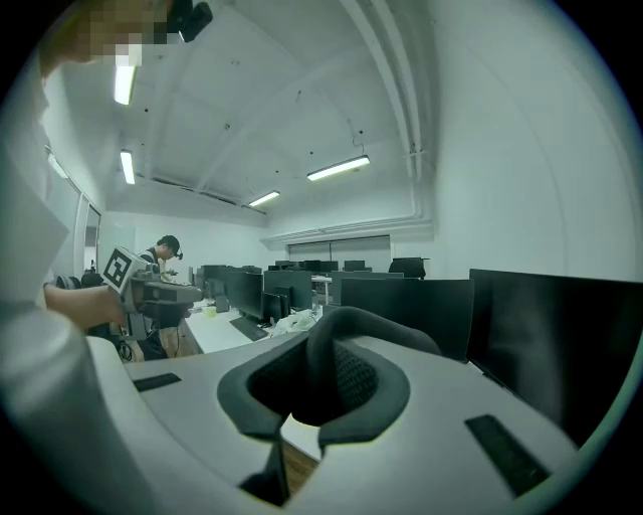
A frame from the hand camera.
### Camera distance of the surface at <278, 301>, in m? Answer in a sentence.
The depth of the surface at <278, 301> is 1.14 meters.

### Depth to the surface at <216, 249>, please. Report lengths in m. Answer in a sentence.
The z-distance from the camera to the surface at <216, 249> is 3.93 meters.

### Distance of the surface at <366, 190> from camera < 7.7 meters? Answer yes or no.
Yes

### Could you estimate how far the surface at <388, 140> is from the camera, in m? Answer in a sentence.
The estimated depth of the surface at <388, 140> from the camera is 2.23 meters.

### Distance of the surface at <337, 132> from camera < 5.2 meters? Answer yes or no.
Yes

### What distance separates the surface at <278, 301> from the surface at <337, 132>, in m? Answer in a sentence.
In the real scene, the surface at <278, 301> and the surface at <337, 132> are separated by 2.75 meters, point to point.

### Camera distance of the surface at <187, 271>, in m? Answer in a sentence.
The image puts the surface at <187, 271> at a depth of 3.18 meters.

### Checking: how far is the surface at <401, 238> from my camera right now, in m? Answer in a sentence.
In this image, the depth of the surface at <401, 238> is roughly 3.32 meters.

